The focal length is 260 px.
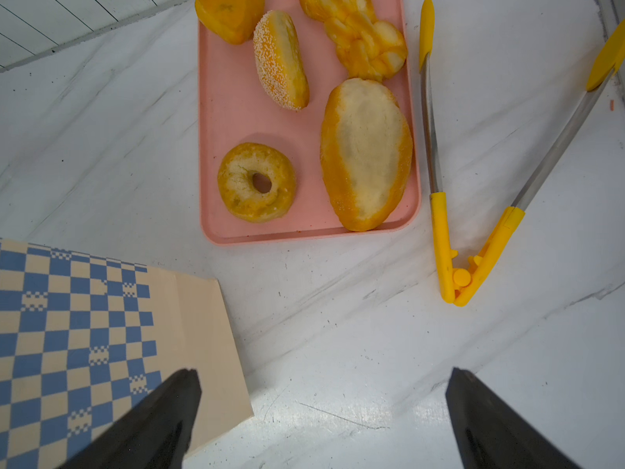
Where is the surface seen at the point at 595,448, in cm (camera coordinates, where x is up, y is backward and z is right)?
(-18.1, -22.6, 25.6)

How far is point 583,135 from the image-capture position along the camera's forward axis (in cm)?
25.2

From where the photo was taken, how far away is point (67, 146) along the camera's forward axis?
17.02 inches

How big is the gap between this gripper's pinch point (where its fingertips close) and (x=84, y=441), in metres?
0.164

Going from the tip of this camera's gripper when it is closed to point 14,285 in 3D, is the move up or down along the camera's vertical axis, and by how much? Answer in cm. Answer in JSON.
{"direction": "up", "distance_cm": 2.2}

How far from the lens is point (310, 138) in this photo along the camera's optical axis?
323mm

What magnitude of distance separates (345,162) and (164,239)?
27.1 cm

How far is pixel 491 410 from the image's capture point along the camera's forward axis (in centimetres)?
6.8

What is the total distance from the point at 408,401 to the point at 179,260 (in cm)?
31.9

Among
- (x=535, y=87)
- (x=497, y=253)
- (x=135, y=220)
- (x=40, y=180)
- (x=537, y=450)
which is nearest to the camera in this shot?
(x=537, y=450)

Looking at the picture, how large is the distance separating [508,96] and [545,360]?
253 mm

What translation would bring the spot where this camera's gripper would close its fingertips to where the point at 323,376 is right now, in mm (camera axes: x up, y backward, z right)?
(-99, -200, 8)

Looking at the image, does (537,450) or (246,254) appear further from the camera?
(246,254)

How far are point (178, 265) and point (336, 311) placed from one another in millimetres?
219

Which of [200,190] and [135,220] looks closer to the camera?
[200,190]

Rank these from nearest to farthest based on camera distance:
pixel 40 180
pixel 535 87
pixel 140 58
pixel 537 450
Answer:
pixel 537 450, pixel 535 87, pixel 140 58, pixel 40 180

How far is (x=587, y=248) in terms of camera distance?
9.52 inches

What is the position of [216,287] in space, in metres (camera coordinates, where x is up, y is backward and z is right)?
(-0.062, -0.333, -0.118)

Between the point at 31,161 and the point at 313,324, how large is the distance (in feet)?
1.732

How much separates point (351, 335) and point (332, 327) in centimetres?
2.2

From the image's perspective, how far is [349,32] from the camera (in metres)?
0.296

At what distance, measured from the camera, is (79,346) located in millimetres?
179

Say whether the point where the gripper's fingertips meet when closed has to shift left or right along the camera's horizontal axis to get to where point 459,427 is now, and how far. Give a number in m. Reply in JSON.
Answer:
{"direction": "right", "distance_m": 0.043}

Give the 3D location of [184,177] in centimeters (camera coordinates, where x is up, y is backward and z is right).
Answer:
(7.3, -36.8, -17.4)

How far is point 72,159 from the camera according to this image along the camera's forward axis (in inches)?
16.78

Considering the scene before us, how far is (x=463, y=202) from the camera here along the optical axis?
275 millimetres

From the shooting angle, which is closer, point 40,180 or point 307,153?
point 307,153
